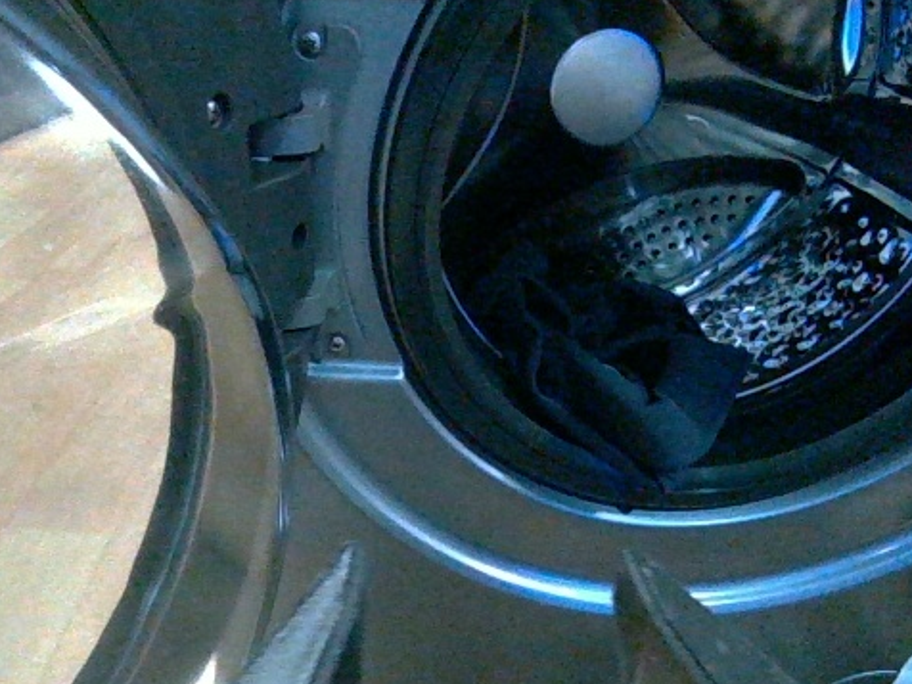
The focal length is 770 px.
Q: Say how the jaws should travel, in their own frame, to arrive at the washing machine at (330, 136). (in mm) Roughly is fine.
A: 45 millimeters left, 10 millimeters up and 287 millimeters forward in the gripper frame.
